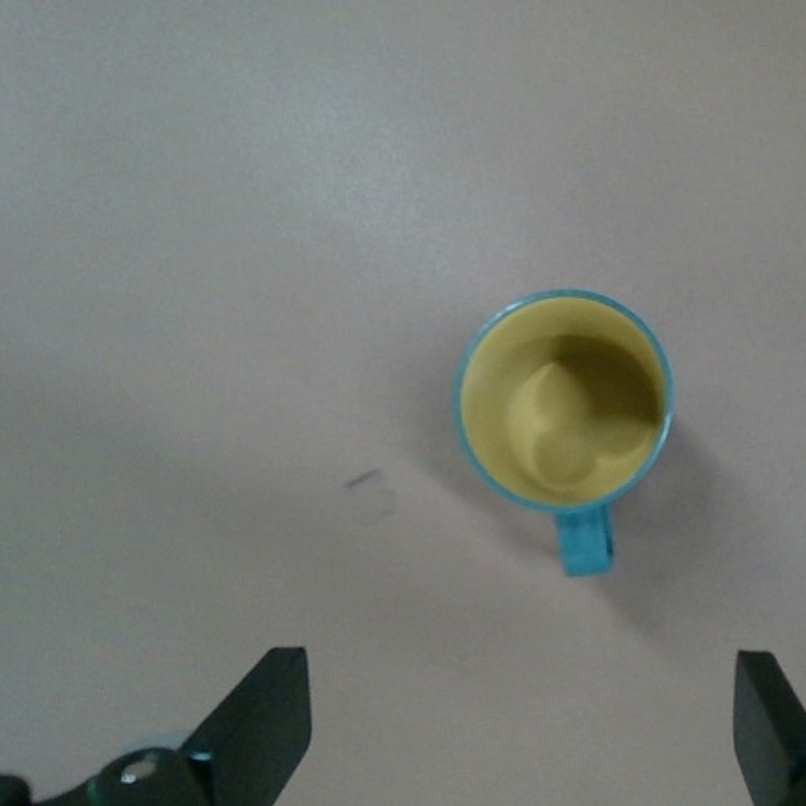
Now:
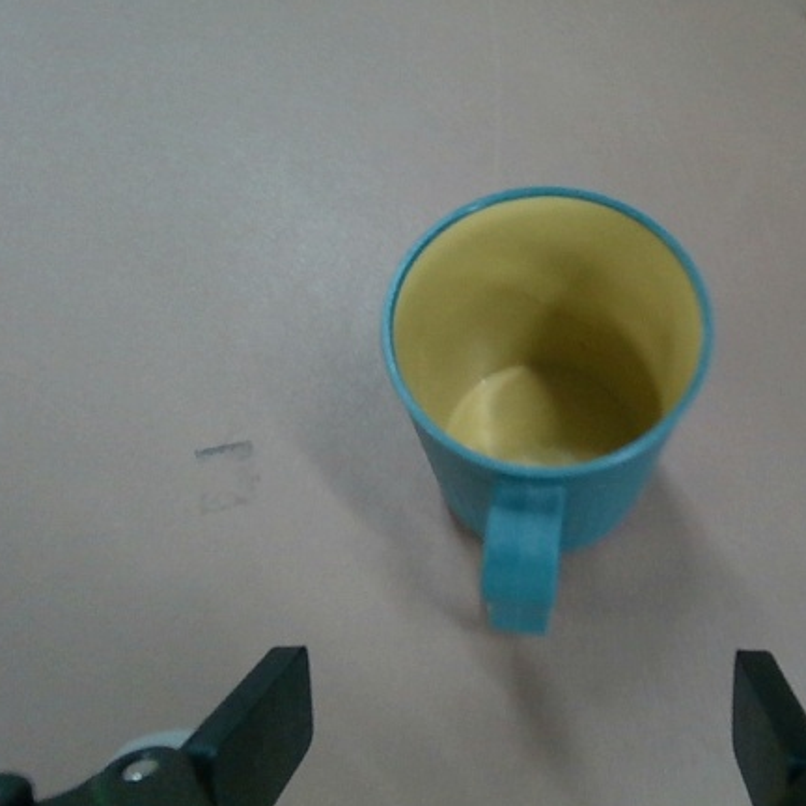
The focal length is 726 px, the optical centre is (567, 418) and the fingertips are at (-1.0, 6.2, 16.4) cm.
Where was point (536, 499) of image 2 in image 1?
[583, 517]
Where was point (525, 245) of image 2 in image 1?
[530, 322]
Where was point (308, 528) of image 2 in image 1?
[438, 520]
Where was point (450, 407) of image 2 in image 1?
[508, 411]
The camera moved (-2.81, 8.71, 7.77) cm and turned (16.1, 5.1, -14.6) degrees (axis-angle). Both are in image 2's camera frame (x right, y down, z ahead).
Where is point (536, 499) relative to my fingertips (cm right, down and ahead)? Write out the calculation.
Same point in image 1: (583, 517)
Lens distortion: small
Without the rotation = (583, 517) rotated by (-16.1, -5.1, 14.6) degrees = (462, 730)
Shift in y = 730 - 499 = 231 px
Pixels from centre = 730 - 418 = 312 px
Depth = (focal length × move down - pixels from centre × move ahead) / shift = (726 × 8.71 - 312 × 7.77) / 231 = (6323.46 - 2424.24) / 231 = 3899.22 / 231 = 16.9 cm
Right of the camera = (x - centre x) × depth / focal length = (536 - 567) × 16.9 / 726 = -0.7 cm
Down from the camera = (y - centre y) × depth / focal length = (499 - 418) × 16.9 / 726 = 1.9 cm
Offset = (right, down, depth) - fingertips = (-0.7, 1.9, 16.9) - (-1.0, 6.2, 16.4) = (0.3, -4.3, 0.5) cm
Between the fingers? no
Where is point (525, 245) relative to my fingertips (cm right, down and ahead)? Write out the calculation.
Same point in image 1: (530, 322)
Lens distortion: small
Without the rotation = (530, 322) rotated by (-16.1, -5.1, 14.6) degrees = (465, 511)
Shift in y = 511 - 245 = 266 px
Pixels from centre = 511 - 418 = 93 px
Depth = (focal length × move down - pixels from centre × move ahead) / shift = (726 × 8.71 - 93 × 7.77) / 266 = (6323.46 - 722.61) / 266 = 5600.85 / 266 = 21.1 cm
Right of the camera = (x - centre x) × depth / focal length = (525 - 567) × 21.1 / 726 = -1.2 cm
Down from the camera = (y - centre y) × depth / focal length = (245 - 418) × 21.1 / 726 = -5.0 cm
Offset = (right, down, depth) - fingertips = (-1.2, -5.0, 21.1) - (-1.0, 6.2, 16.4) = (-0.2, -11.2, 4.7) cm
Between the fingers? no
